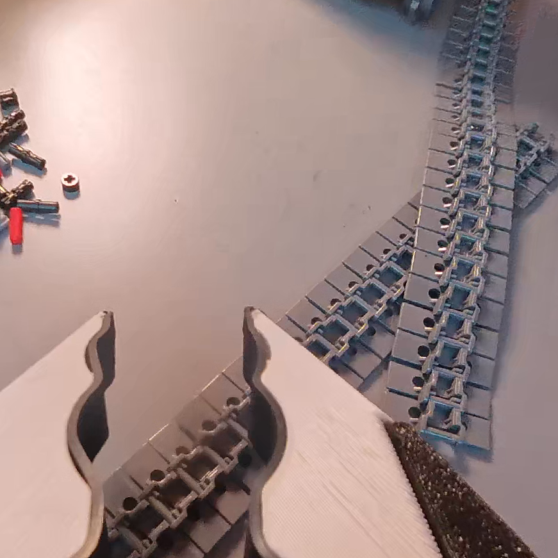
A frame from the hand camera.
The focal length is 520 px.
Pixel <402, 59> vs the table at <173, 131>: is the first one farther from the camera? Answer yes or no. Yes
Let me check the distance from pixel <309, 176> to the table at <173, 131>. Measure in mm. ~66 mm
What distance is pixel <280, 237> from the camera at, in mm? ~226 mm
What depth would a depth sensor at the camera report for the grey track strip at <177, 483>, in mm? ~151 mm
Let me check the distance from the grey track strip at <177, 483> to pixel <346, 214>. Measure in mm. ~140 mm
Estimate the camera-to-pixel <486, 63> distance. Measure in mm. ~319 mm
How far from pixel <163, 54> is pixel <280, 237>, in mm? ~124 mm
